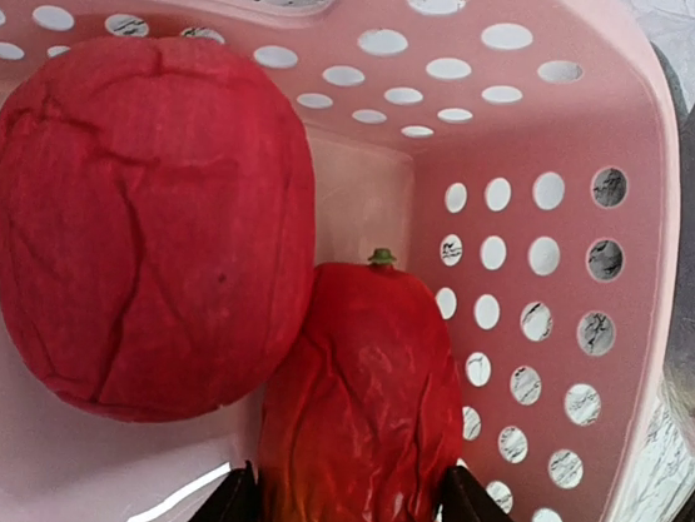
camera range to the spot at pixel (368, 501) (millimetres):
73
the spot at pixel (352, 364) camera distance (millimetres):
80
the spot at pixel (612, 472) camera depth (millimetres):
64
